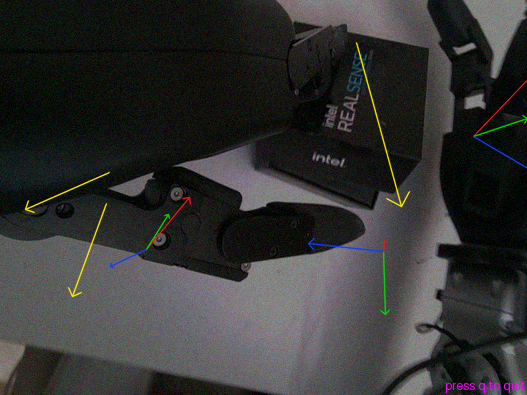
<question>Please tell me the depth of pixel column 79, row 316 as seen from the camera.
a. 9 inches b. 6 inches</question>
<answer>a</answer>
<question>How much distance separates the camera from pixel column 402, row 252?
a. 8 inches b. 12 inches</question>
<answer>b</answer>
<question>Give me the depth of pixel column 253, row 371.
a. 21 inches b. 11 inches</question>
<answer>b</answer>
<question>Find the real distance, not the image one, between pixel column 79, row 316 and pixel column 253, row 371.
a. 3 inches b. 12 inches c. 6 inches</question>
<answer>c</answer>
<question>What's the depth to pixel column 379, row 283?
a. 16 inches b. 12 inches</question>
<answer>b</answer>
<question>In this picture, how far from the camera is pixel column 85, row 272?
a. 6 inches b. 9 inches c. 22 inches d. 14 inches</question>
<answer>b</answer>
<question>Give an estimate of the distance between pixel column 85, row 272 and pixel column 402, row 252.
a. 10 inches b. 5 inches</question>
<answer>a</answer>
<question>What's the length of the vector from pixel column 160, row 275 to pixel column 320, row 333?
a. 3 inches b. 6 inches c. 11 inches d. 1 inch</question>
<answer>b</answer>
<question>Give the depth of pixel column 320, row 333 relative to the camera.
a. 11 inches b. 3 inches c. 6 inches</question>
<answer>a</answer>
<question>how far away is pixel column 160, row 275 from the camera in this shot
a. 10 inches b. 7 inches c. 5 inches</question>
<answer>a</answer>
